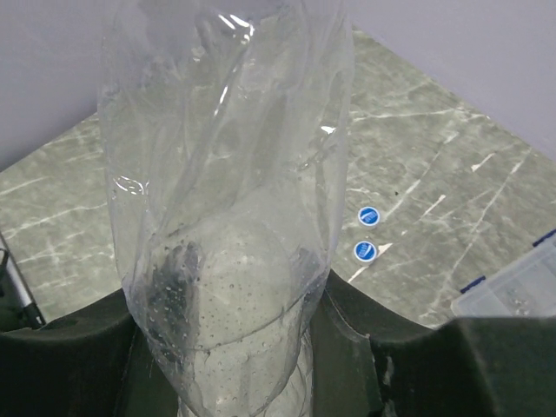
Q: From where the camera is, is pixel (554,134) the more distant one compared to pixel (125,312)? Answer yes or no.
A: yes
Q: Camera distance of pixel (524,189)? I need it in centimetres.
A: 55.2 cm
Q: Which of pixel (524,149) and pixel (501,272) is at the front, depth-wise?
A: pixel (501,272)
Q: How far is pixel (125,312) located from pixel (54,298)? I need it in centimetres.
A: 52.6 cm
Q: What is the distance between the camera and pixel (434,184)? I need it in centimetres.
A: 56.2 cm
